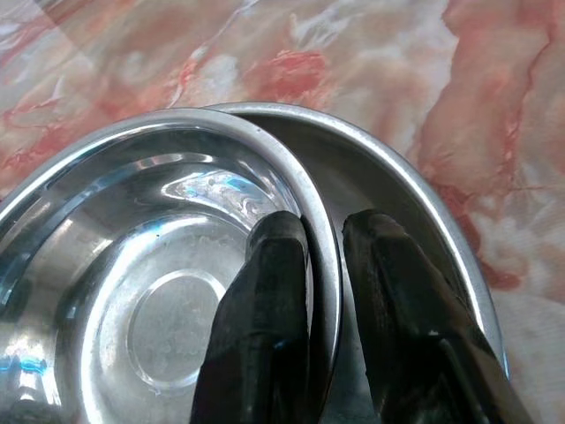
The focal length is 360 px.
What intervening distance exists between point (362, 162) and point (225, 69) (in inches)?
5.27

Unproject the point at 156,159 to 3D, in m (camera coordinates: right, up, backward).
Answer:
(-0.050, 0.020, -0.141)

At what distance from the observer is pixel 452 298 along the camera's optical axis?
61mm

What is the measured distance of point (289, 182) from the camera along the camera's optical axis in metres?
0.103

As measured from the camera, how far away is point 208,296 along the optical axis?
136mm

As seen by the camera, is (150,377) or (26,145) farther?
(26,145)

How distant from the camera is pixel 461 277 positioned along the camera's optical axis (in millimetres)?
102

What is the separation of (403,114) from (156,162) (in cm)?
11.5

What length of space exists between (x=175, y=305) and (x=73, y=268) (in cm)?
4.7

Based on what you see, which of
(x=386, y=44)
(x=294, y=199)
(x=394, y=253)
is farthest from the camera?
(x=386, y=44)

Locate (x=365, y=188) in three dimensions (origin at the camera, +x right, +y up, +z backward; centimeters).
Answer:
(3.4, 0.9, -14.6)

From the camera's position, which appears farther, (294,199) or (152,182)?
(152,182)

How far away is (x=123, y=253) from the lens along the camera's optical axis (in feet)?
0.502

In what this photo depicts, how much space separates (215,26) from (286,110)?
0.147 m

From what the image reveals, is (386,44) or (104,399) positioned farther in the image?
(386,44)

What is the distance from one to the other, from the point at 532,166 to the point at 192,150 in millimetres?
133

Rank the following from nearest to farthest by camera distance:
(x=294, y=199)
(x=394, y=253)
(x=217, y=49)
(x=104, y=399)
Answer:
(x=394, y=253) → (x=294, y=199) → (x=104, y=399) → (x=217, y=49)

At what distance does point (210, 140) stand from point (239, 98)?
96 millimetres

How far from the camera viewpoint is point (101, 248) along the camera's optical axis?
0.152 m

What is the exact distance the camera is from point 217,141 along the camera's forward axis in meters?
0.126

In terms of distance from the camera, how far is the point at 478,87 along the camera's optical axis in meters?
0.164

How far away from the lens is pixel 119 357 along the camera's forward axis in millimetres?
137

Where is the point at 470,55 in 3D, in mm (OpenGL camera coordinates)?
(92, 76, -173)
